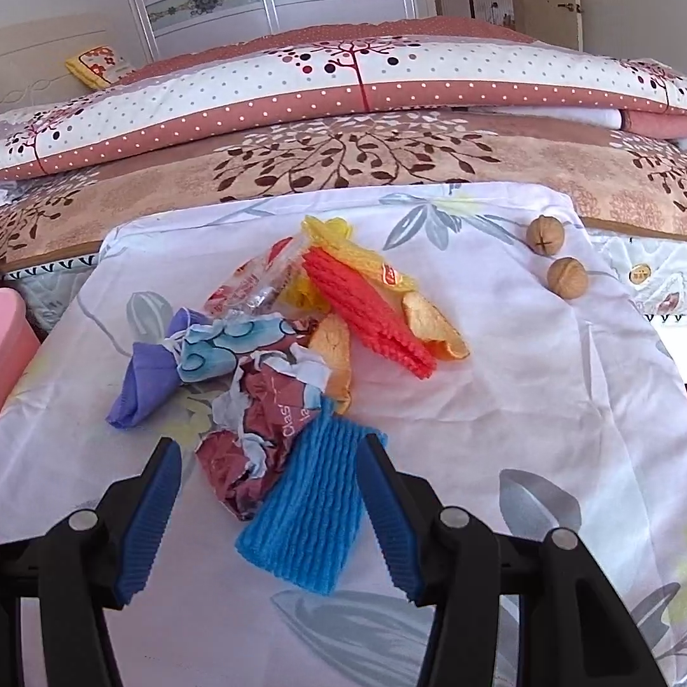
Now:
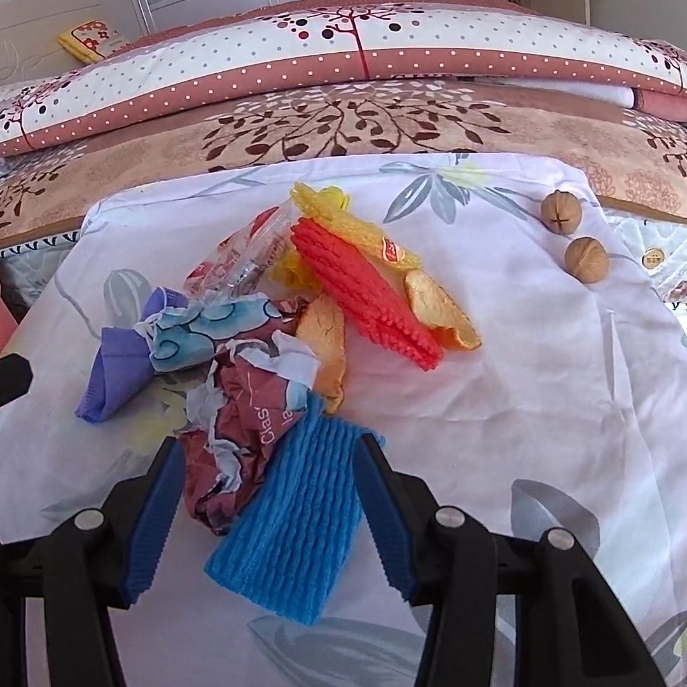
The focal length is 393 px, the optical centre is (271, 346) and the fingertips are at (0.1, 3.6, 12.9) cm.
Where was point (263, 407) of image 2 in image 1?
[286, 405]
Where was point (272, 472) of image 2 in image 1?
[292, 461]
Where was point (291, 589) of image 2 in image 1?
[309, 564]
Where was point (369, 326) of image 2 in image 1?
[372, 339]
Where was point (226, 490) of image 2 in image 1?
[253, 477]
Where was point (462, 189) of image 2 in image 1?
[455, 218]
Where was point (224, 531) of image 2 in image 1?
[248, 516]
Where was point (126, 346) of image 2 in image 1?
[155, 359]
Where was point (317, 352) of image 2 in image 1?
[328, 362]
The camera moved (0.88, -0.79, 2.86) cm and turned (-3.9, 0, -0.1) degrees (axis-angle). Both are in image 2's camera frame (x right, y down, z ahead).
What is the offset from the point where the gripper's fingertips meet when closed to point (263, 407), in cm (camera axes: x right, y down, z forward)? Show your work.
Same point in image 1: (286, 405)
Lens distortion: small
Without the rotation = (286, 405) rotated by (3.9, 0, 0.1) degrees = (286, 378)
Disparity in y = 378 - 407 = -29 px
Pixels from centre = 378 - 346 = 32 px
Depth = (focal length * move down - pixels from centre * move ahead) / disparity = (393 * (-0.79) - 32 * 2.86) / (-29) = (-310.47 - 91.52) / (-29) = -401.99 / (-29) = 13.9 cm
Right of the camera = (x - centre x) * depth / focal length = (263 - 271) * 13.9 / 393 = -0.3 cm
Down from the camera = (y - centre y) * depth / focal length = (407 - 346) * 13.9 / 393 = 2.2 cm
Offset = (right, down, depth) - fingertips = (-0.3, 2.2, 13.9) - (0.1, 3.6, 12.9) = (-0.4, -1.4, 1.0) cm
Between the fingers? maybe
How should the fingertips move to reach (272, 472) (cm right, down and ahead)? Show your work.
Same point in image 1: (292, 461)
Lens distortion: small
Without the rotation = (292, 461) rotated by (3.9, 0, 0.1) degrees = (291, 433)
Disparity in y = 433 - 472 = -39 px
Pixels from centre = 433 - 346 = 87 px
Depth = (focal length * move down - pixels from centre * move ahead) / disparity = (393 * (-0.79) - 87 * 2.86) / (-39) = (-310.47 - 248.82) / (-39) = -559.29 / (-39) = 14.3 cm
Right of the camera = (x - centre x) * depth / focal length = (272 - 271) * 14.3 / 393 = 0.0 cm
Down from the camera = (y - centre y) * depth / focal length = (472 - 346) * 14.3 / 393 = 4.6 cm
Offset = (right, down, depth) - fingertips = (0.0, 4.6, 14.3) - (0.1, 3.6, 12.9) = (-0.1, 1.0, 1.4) cm
Between the fingers? maybe
